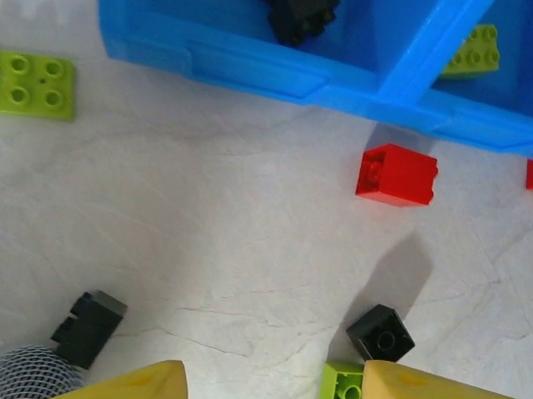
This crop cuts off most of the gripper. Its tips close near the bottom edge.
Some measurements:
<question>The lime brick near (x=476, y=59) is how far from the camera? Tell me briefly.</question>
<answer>About 26.6 cm.</answer>
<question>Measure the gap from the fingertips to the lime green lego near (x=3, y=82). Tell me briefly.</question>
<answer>About 20.8 cm from the lime green lego near (x=3, y=82).</answer>
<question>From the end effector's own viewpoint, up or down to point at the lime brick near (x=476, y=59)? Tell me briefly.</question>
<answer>That's a move up.</answer>
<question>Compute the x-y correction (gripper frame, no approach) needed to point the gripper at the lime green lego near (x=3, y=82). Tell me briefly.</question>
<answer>You'd move 13.9 cm left and 5.7 cm up.</answer>
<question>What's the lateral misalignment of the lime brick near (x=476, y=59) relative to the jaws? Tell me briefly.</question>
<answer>Best guess: 14.3 cm right.</answer>
